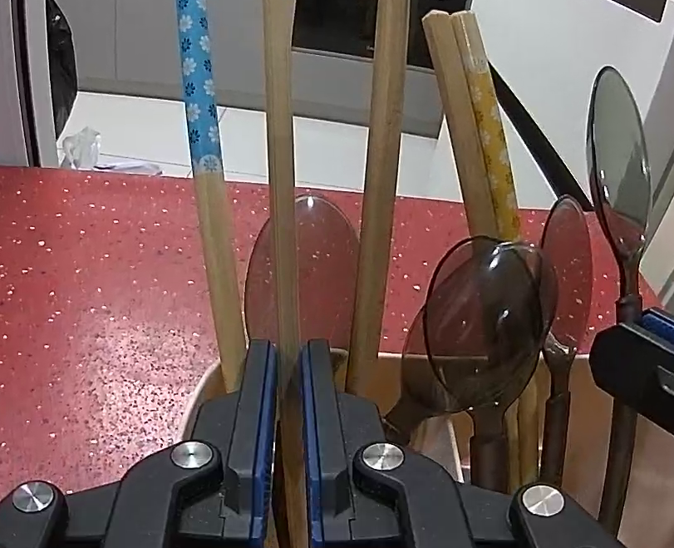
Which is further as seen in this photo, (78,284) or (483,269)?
(78,284)

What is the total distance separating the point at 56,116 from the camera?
0.706 m

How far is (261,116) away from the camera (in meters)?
1.809

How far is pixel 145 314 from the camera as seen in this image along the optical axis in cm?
30.6

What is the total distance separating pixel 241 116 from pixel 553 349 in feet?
5.907

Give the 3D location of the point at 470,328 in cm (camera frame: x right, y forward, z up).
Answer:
(3.4, 12.5, -1.4)

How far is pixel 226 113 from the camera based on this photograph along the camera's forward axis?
5.911ft

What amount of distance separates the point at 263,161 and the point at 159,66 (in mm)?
624

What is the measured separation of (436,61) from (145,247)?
28.2 cm

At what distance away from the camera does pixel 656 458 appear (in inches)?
5.84

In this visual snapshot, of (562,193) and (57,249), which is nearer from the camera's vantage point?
(57,249)

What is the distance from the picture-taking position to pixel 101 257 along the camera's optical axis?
1.107ft

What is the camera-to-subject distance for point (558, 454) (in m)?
0.146

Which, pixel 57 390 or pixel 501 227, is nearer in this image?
pixel 501 227

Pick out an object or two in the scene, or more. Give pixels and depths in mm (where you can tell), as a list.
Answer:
- blue-flowered chopstick (199, 105): 116 mm
- plain wooden chopstick (282, 155)
- beige utensil holder (660, 479): 145 mm

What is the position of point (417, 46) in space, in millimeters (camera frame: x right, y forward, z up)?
(296, 1663, 787)

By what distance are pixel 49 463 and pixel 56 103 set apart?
0.701m

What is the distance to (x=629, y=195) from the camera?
0.124 metres
